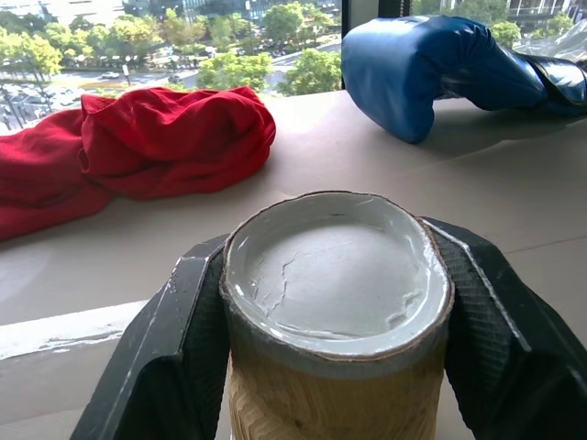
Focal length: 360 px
<question>Can you tell how far the held cup near column 335, row 366 is from the camera?
a. 0.030 m b. 0.061 m c. 0.015 m d. 0.122 m</question>
<answer>b.</answer>
<question>At what distance from the camera does the surface at column 71, row 134 appear?
a. 0.156 m b. 0.271 m</question>
<answer>b.</answer>
<question>Who is nearer to the camera, the surface at column 193, row 426 or the surface at column 367, row 205?
a. the surface at column 367, row 205 b. the surface at column 193, row 426</question>
<answer>b.</answer>
<question>Estimate the camera's range to the surface at column 229, row 305.
a. 0.071 m b. 0.035 m</question>
<answer>a.</answer>
<question>What is the true 3D distance from the held cup near column 335, row 366 to the surface at column 229, row 305?</question>
<answer>0.023 m.</answer>
<question>Which one is closer to the lens, the surface at column 306, row 135 or the surface at column 385, row 267, in this image?
a. the surface at column 385, row 267 b. the surface at column 306, row 135</question>
<answer>a.</answer>
<question>Range to the surface at column 20, row 280?
a. 0.341 m b. 0.220 m</question>
<answer>b.</answer>
